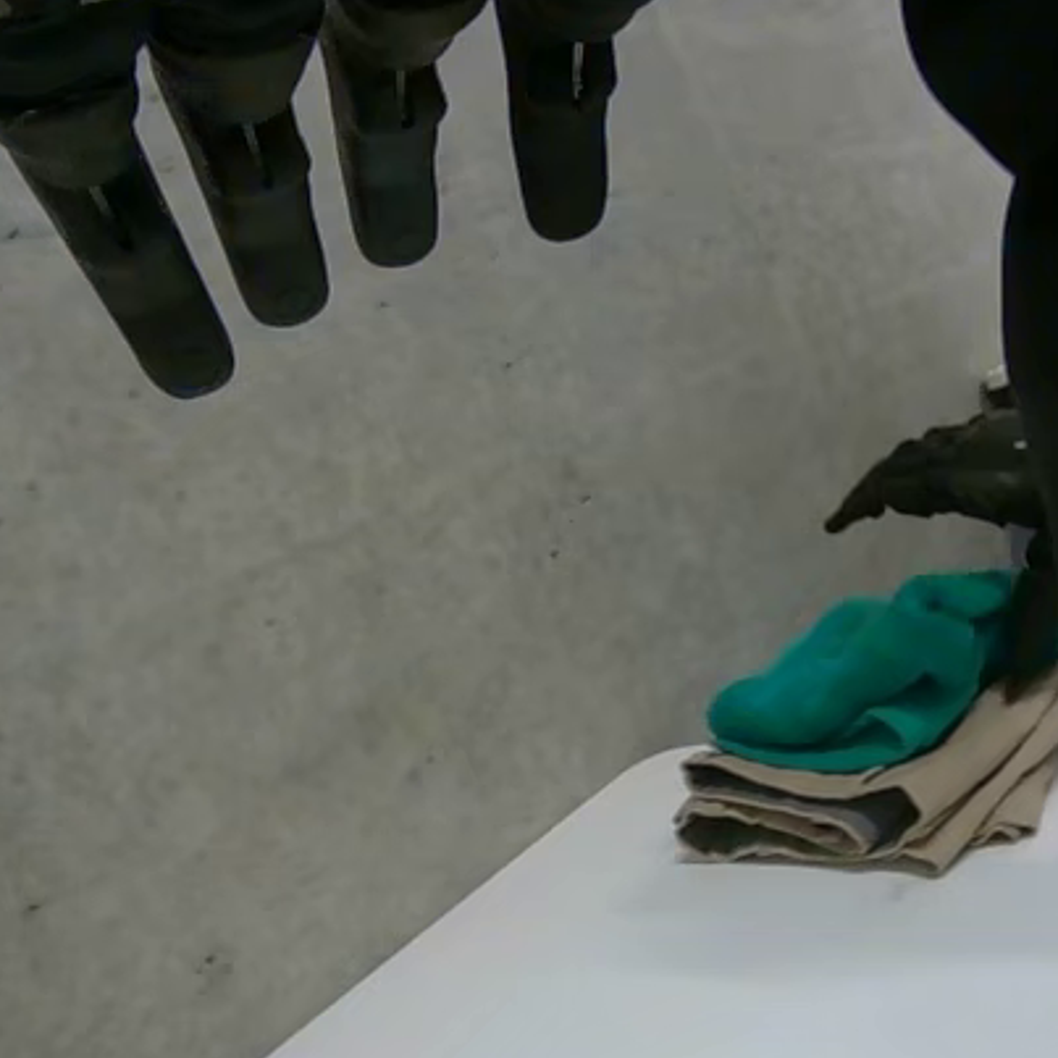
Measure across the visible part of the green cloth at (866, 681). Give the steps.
Real size ≈ 18.7 cm
Endpoints: (712, 732), (1002, 638)
Size in the image = √((1002 - 712)² + (732 - 638)²) = 305 px
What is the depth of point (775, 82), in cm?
136.7
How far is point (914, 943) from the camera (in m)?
0.493
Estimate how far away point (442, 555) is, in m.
0.867
